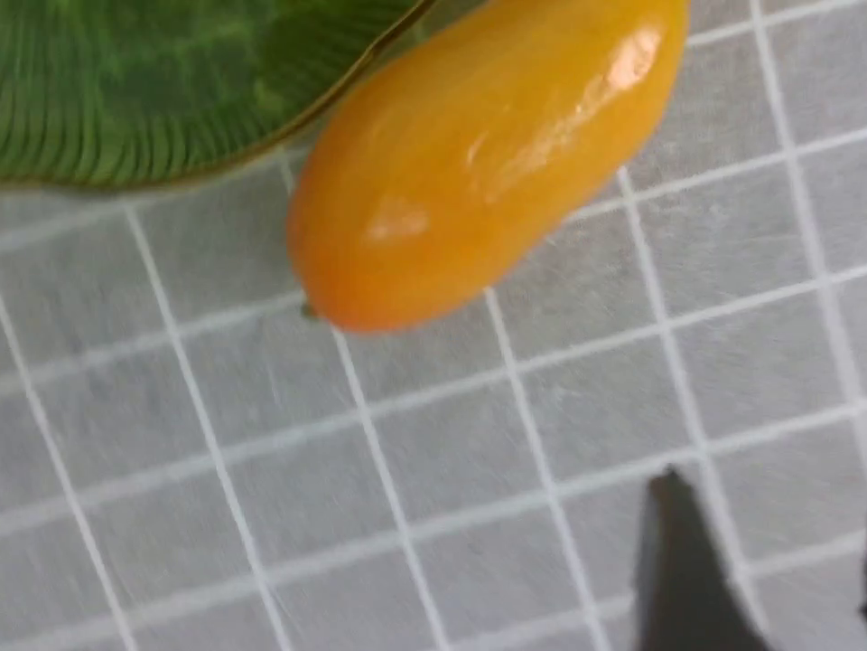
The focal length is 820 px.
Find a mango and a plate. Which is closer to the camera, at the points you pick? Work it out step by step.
Mango: pixel (482, 163), depth ≈ 18.4 cm
Plate: pixel (93, 109), depth ≈ 23.8 cm
Depths: 18.4 < 23.8
Closer to the camera: mango
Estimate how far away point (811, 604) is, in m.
0.252
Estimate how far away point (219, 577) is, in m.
0.263
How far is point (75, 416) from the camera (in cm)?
25.7
